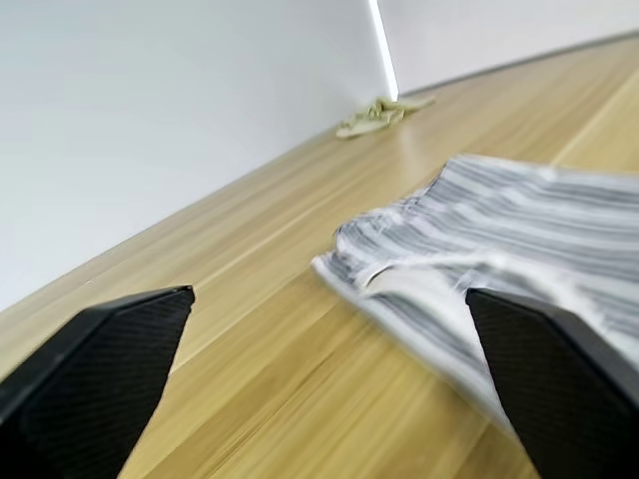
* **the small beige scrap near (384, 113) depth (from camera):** 79 centimetres.
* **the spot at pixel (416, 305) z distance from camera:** 20 centimetres.
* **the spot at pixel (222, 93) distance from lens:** 69 centimetres.
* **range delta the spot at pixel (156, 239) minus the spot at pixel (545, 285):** 41 centimetres.
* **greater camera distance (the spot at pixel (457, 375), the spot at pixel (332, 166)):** The spot at pixel (332, 166).
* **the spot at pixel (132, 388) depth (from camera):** 7 centimetres.
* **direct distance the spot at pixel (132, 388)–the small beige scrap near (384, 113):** 86 centimetres.
